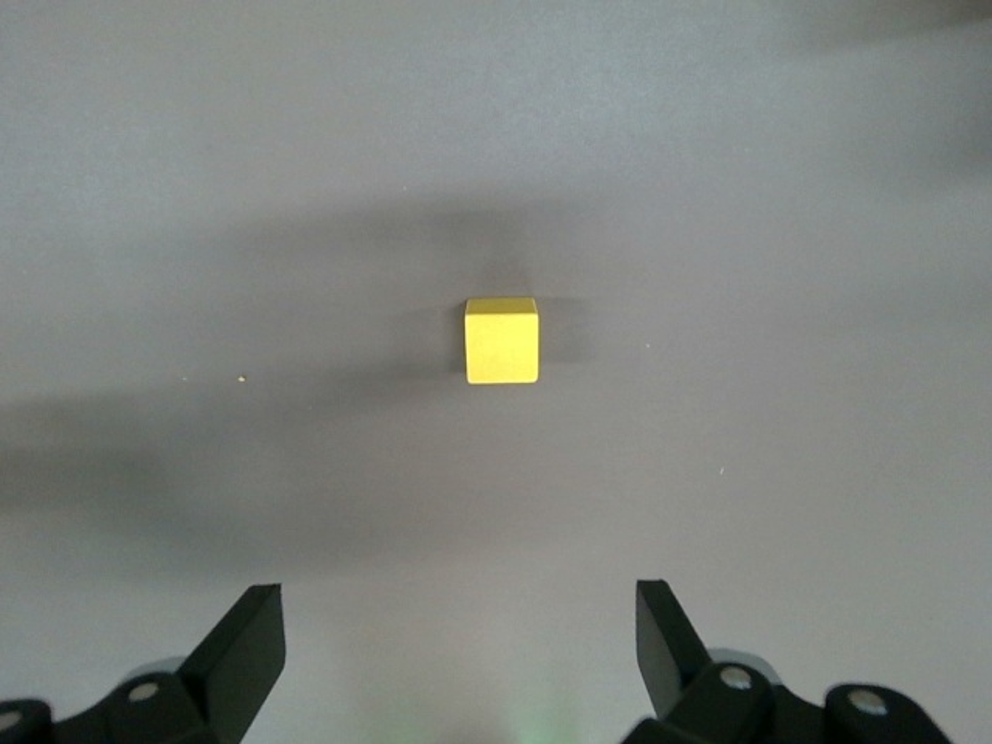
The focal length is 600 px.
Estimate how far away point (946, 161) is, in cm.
41.1
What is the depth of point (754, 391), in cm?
47.2
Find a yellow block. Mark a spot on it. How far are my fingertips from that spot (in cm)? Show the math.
Where the fingertips would meet: at (460, 592), depth: about 16.4 cm
Yellow block: at (502, 338), depth: about 40.8 cm
Forward = object depth - fingertip depth = 40.8 - 16.4 = 24.4 cm
Right of the fingertips: about 1.3 cm
Down from the fingertips: about -8.4 cm
Distance = sqrt(forward^2 + right^2 + down^2) = sqrt(24.4^2 + 1.3^2 + (-8.4)^2) = 25.8 cm
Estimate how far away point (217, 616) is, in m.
0.553
